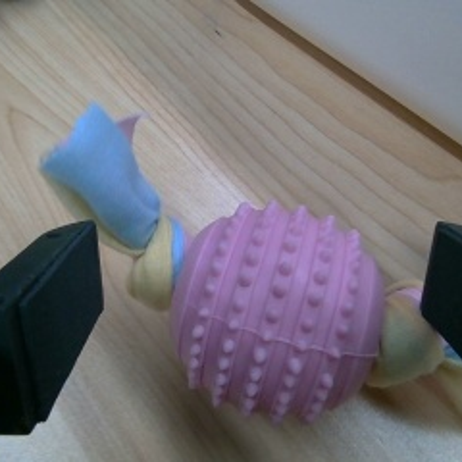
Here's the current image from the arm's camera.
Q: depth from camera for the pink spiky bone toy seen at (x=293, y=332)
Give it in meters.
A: 0.098 meters
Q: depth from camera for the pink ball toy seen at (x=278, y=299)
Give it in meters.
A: 0.096 meters
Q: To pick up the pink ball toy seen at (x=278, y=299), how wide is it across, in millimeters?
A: 48 millimeters
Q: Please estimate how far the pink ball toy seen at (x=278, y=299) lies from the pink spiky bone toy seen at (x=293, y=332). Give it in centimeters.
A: 0.9 centimeters
